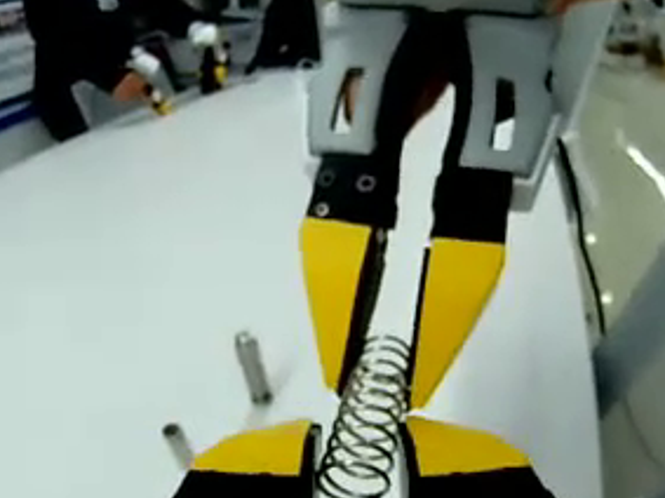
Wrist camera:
Operator: please estimate depth for the upright pin at column 254, row 365
Give it in centimeters.
Robot: 32.1 centimeters.
Operator: What depth would a depth sensor at the camera report for the spot at pixel column 614, row 142, in centimeters?
Robot: Maybe 261.7 centimeters.
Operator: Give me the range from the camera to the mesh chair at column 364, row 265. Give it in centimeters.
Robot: No mesh chair in view, so I can't say.
